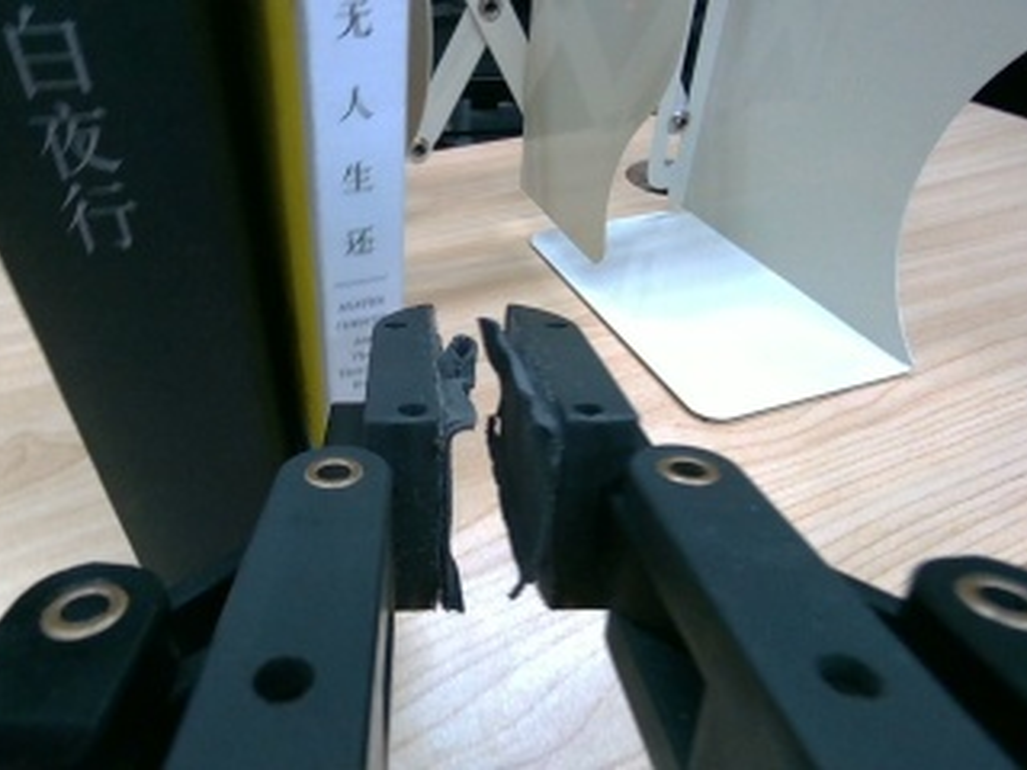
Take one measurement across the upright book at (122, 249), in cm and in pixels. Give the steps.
True size ≈ 4.4 cm
Edges: (19, 303), (264, 176)
Apparent size = √((264 − 19)² + (303 − 176)²) = 276 px
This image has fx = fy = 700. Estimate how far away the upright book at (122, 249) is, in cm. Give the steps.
Depth = focal length × true size ÷ apparent size = 700 × 4.4 ÷ 276 = 11.2 cm
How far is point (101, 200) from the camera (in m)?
0.102
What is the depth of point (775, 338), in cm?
25.6
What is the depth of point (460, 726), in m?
0.152
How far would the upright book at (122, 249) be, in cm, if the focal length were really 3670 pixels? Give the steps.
Depth = focal length × true size ÷ apparent size = 3670 × 4.4 ÷ 276 = 58.5 cm
